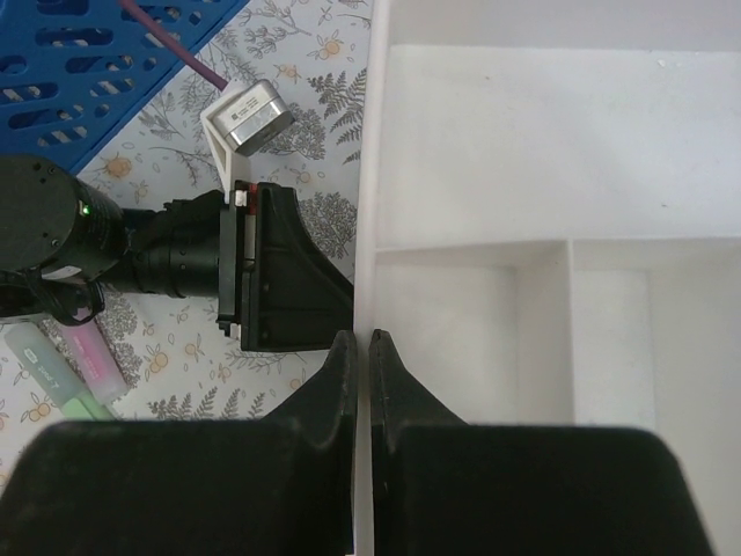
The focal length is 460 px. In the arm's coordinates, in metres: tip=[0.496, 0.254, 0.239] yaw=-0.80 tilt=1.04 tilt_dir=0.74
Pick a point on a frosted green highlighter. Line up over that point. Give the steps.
Frosted green highlighter: at (37, 353)
Going straight down, the gripper lands at: (364, 343)
Offset right in the image ≈ -0.245 m
Offset up in the image ≈ -0.003 m
Image right, in the arm's axes = (cos(yaw), sin(yaw)) = (cos(-0.80), sin(-0.80)) = (0.697, -0.717)
Image up, in the arm's axes = (-sin(yaw), cos(yaw)) = (0.717, 0.697)
Move = offset right * image right + offset up * image up = -0.245 * (0.697, -0.717) + (-0.003) * (0.717, 0.697) = (-0.173, 0.174) m
Goal = tip + move = (0.496, 0.254) + (-0.173, 0.174) = (0.323, 0.428) m
Length of the move = sqrt((-0.173)^2 + 0.174^2) = 0.245 m
Lined up before moving (within 0.02 m)? 0.245 >= 0.02, so no
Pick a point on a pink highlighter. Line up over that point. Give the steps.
Pink highlighter: at (86, 342)
Going straight down, the gripper lands at: (364, 343)
Offset right in the image ≈ -0.207 m
Offset up in the image ≈ 0.006 m
Image right, in the arm's axes = (cos(yaw), sin(yaw)) = (cos(-0.80), sin(-0.80)) = (0.697, -0.717)
Image up, in the arm's axes = (-sin(yaw), cos(yaw)) = (0.717, 0.697)
Move = offset right * image right + offset up * image up = -0.207 * (0.697, -0.717) + 0.006 * (0.717, 0.697) = (-0.140, 0.153) m
Goal = tip + move = (0.496, 0.254) + (-0.140, 0.153) = (0.356, 0.407) m
Length of the move = sqrt((-0.140)^2 + 0.153^2) = 0.207 m
Lined up before moving (within 0.02 m)? 0.207 >= 0.02, so no
